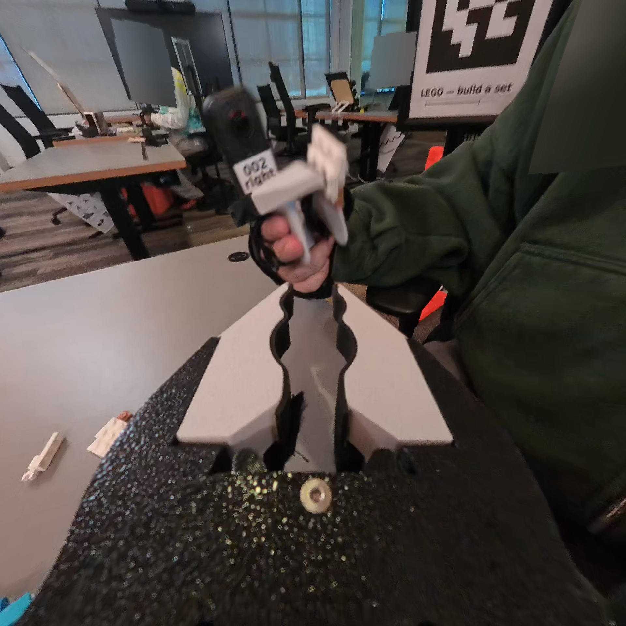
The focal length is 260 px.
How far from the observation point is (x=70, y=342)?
282 millimetres

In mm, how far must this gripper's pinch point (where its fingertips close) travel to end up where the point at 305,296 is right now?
102

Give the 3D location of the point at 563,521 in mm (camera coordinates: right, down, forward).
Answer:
(212, 177, 223)

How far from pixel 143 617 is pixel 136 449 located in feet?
0.10

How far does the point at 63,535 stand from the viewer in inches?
6.10

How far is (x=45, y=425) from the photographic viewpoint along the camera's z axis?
209mm

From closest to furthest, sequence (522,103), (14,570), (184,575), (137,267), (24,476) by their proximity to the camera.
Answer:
(184,575)
(14,570)
(24,476)
(522,103)
(137,267)

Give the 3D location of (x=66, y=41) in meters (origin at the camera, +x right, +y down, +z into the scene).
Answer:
(-3.922, -4.311, 4.176)

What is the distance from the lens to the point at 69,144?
6.088ft

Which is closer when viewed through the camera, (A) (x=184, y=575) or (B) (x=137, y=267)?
(A) (x=184, y=575)

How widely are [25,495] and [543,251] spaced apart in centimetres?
40.9

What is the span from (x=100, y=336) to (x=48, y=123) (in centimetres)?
432.6

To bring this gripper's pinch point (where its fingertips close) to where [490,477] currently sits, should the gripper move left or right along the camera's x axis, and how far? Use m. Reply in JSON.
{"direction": "right", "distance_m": 0.038}

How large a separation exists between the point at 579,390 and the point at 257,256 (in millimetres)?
258

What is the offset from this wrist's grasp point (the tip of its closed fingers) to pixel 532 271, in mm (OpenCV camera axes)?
(181, -19, 65)

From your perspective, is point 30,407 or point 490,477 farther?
point 30,407

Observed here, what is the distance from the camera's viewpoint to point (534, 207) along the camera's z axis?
0.21 metres

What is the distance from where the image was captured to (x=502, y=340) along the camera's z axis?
0.24m

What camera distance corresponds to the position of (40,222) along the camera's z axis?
2.65 metres

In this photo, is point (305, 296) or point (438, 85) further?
point (438, 85)

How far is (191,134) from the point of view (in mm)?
2495

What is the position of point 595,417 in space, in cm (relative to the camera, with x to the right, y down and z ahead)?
(20.0, 7.4, 18.6)

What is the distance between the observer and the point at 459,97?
51.1cm

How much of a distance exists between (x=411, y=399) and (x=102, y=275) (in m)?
0.47

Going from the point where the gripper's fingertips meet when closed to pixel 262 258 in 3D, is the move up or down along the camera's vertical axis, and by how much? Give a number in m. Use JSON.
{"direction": "up", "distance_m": 0.027}

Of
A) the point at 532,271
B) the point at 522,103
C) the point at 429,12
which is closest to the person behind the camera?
the point at 532,271

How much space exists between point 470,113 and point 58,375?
75.8 cm
